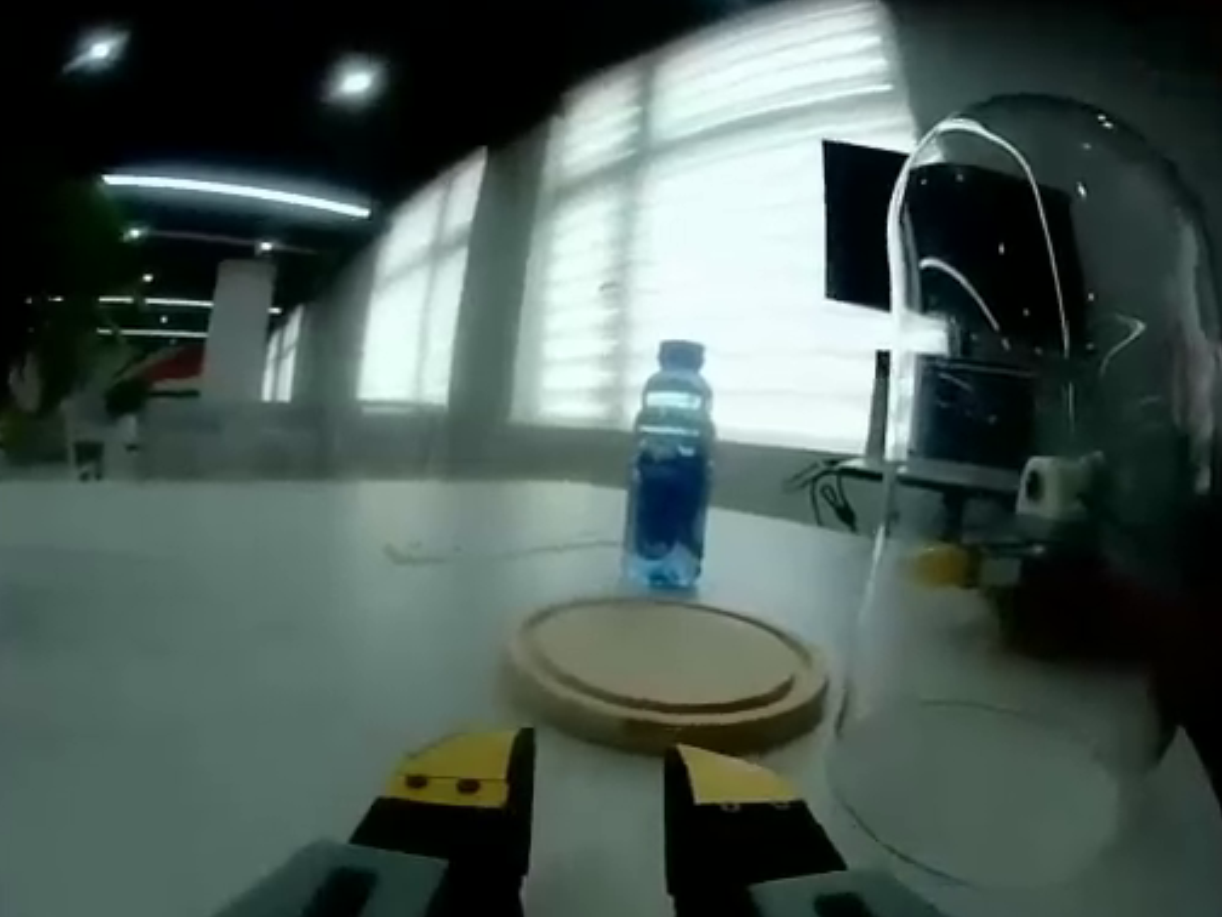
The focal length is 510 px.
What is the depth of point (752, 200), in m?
1.407
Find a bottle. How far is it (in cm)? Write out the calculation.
Location: (670, 466)
Endpoints: (633, 462), (708, 468)
Span in the image = √((708 − 633)² + (468 − 462)²) = 75 px
True span ≈ 6.3 cm
Distance from the camera = focal length × true span / span in the image = 510 × 6.3 / 75 = 42.8 cm
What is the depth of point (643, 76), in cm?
166.9
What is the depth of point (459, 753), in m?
0.099
